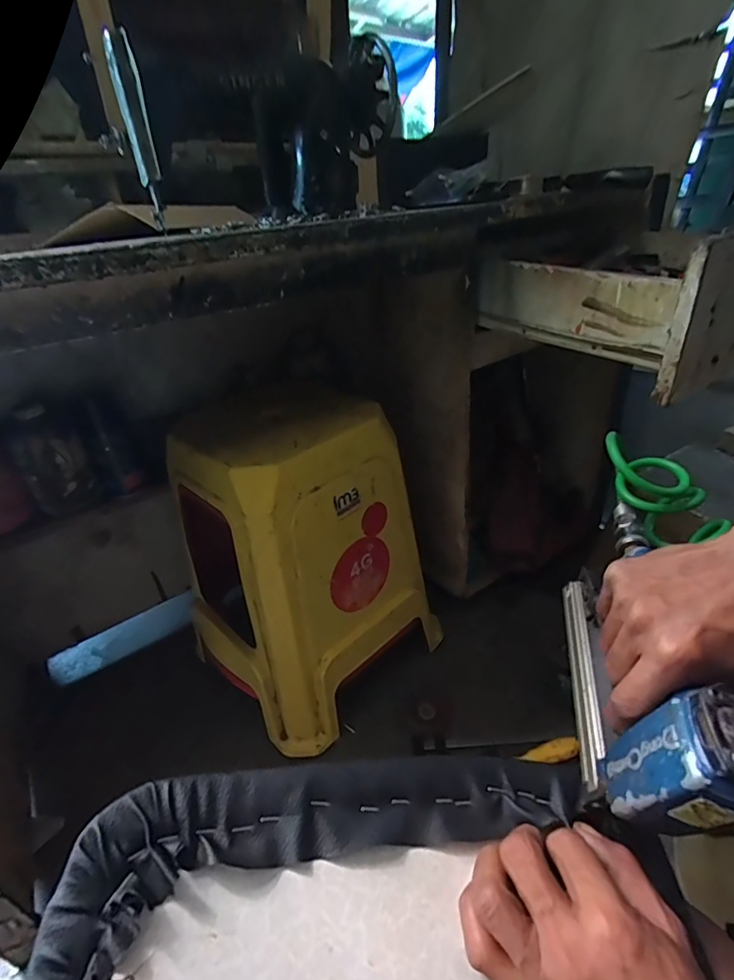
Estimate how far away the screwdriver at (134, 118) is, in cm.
52.8
